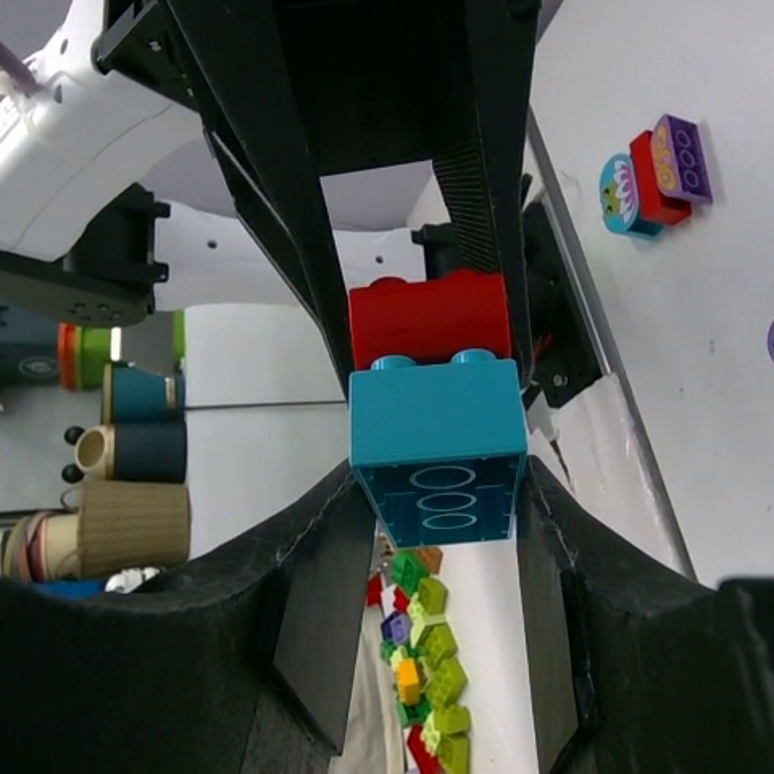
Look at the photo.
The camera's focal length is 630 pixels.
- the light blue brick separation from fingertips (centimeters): 4
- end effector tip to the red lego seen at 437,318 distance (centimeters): 4
